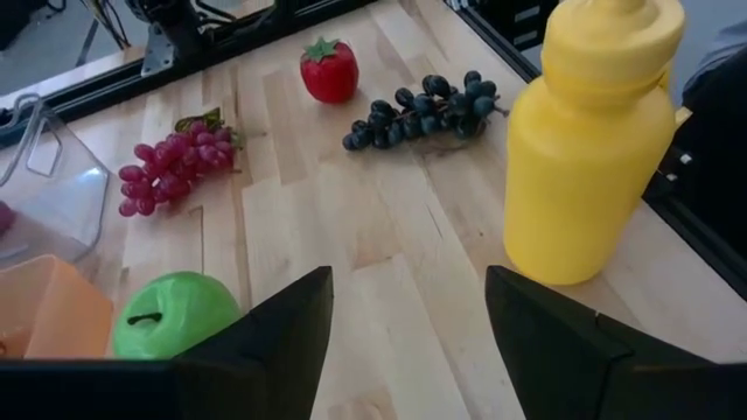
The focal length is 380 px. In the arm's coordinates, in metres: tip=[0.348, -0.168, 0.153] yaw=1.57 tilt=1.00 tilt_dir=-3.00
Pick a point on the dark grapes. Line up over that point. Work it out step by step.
Dark grapes: pixel (426, 104)
Where the gripper would land: (449, 395)
Error right in the image ≈ 0.009 m, ignoring height (the point only appears left of the landing spot because of the viewpoint)
Error up in the image ≈ 0.244 m
Image right, in the arm's axes = (cos(yaw), sin(yaw)) = (cos(1.57), sin(1.57)) = (0.001, 1.000)
Image up, in the arm's axes = (-sin(yaw), cos(yaw)) = (-1.000, 0.001)
Move = error right × image right + error up × image up = 0.009 × (0.001, 1.000) + 0.244 × (-1.000, 0.001) = (-0.244, 0.009) m
Goal = tip + move = (0.348, -0.168) + (-0.244, 0.009) = (0.104, -0.159) m
Distance to move = √((-0.244)² + 0.009²) = 0.244 m
Lined up before moving (within 0.02 m)? 0.244 ≥ 0.02, so no
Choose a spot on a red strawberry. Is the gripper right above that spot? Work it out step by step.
Red strawberry: pixel (329, 70)
Where the gripper would land: (449, 395)
Error right in the image ≈ -0.086 m
Error up in the image ≈ 0.310 m
Image right, in the arm's axes = (cos(yaw), sin(yaw)) = (cos(1.57), sin(1.57)) = (0.001, 1.000)
Image up, in the arm's axes = (-sin(yaw), cos(yaw)) = (-1.000, 0.001)
Move = error right × image right + error up × image up = -0.086 × (0.001, 1.000) + 0.310 × (-1.000, 0.001) = (-0.310, -0.086) m
Goal = tip + move = (0.348, -0.168) + (-0.310, -0.086) = (0.038, -0.254) m
Distance to move = √((-0.310)² + (-0.086)²) = 0.322 m
Lined up (within 0.02 m)? 0.322 ≥ 0.02, so no
